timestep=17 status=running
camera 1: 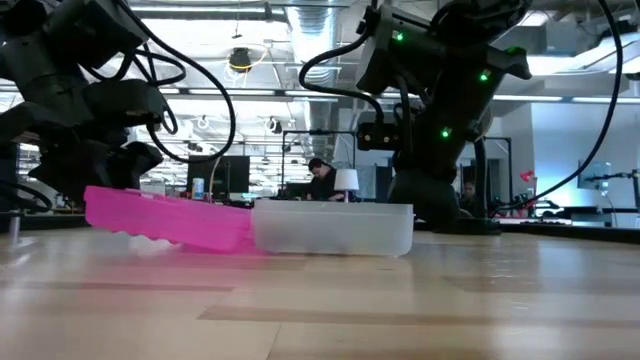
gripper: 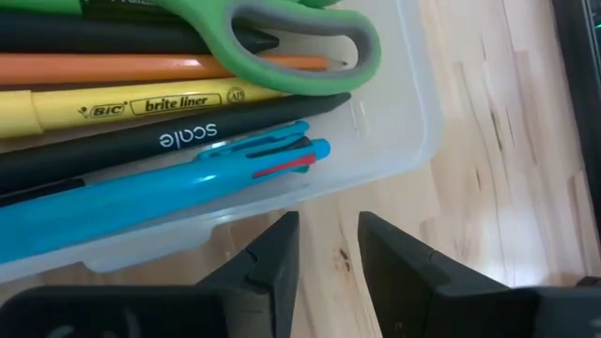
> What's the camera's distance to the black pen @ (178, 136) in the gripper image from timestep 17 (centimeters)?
9.7 centimetres
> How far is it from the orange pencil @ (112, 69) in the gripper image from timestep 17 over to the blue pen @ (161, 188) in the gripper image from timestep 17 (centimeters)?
3.8 centimetres
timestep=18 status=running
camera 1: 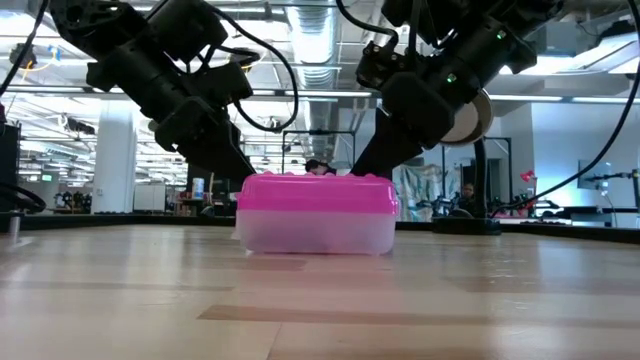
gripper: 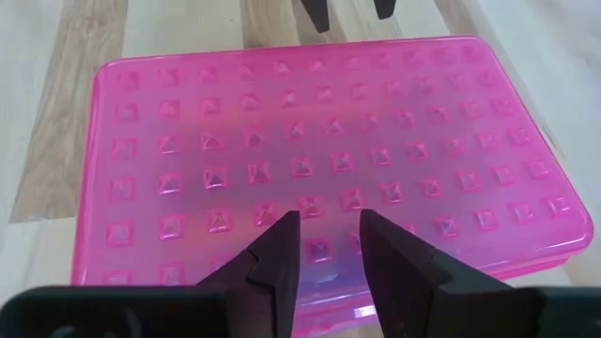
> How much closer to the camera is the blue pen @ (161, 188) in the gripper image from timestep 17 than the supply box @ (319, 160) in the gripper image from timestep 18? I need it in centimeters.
4.2 centimetres
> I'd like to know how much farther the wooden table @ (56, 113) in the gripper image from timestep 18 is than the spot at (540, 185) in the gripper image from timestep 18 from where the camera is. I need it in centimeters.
5.7 centimetres
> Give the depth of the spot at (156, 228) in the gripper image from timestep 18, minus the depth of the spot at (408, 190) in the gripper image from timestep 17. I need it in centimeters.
-5.0 centimetres
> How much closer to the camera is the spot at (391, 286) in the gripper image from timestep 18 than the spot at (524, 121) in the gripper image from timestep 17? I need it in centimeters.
16.4 centimetres
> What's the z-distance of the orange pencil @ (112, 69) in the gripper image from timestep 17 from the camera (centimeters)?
8.9 centimetres
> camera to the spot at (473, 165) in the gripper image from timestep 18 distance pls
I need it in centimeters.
13.4 centimetres
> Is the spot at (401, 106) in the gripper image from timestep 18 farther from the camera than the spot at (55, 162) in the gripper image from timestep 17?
yes
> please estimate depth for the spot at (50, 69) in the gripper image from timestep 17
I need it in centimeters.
8.2 centimetres
